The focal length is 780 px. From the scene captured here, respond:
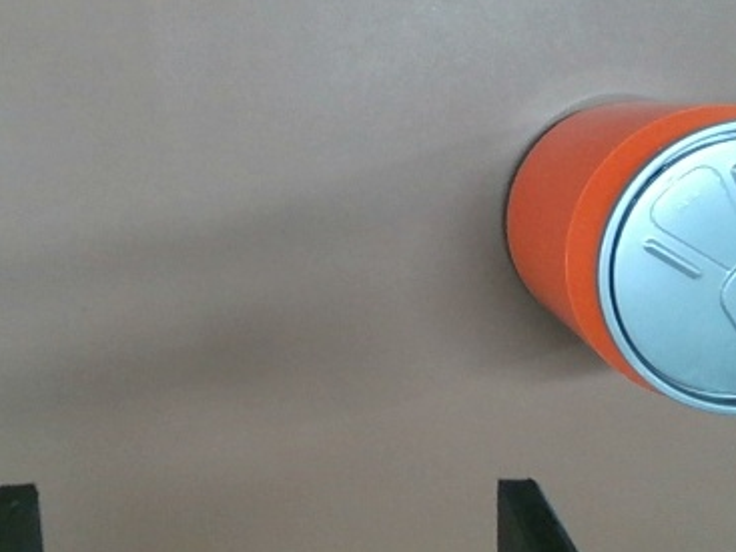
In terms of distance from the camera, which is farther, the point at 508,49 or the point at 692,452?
the point at 692,452

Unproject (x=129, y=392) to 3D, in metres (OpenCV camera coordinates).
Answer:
(-0.203, 0.098, 0.658)

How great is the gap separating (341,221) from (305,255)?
41 mm

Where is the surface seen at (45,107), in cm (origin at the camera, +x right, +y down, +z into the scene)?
(-26.0, -13.5, 60.0)

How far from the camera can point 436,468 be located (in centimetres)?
68.4

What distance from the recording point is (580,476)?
0.69m

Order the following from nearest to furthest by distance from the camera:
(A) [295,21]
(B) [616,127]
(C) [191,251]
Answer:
(B) [616,127]
(A) [295,21]
(C) [191,251]

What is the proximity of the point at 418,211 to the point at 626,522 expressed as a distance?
329 mm

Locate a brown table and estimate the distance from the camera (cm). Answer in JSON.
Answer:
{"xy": [179, 87], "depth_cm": 60.1}

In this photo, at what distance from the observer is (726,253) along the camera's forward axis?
43.6cm

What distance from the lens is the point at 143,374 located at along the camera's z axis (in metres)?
0.66

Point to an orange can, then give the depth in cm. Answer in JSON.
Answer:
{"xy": [708, 255], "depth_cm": 43.6}

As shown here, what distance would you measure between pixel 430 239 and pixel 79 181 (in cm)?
29.0

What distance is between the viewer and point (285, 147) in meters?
0.62

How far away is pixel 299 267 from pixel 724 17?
0.39 m

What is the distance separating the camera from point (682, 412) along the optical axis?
0.68 m

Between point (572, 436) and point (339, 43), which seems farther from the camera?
point (572, 436)

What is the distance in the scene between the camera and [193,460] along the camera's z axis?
2.214ft

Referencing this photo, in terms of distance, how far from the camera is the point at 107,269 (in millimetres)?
633
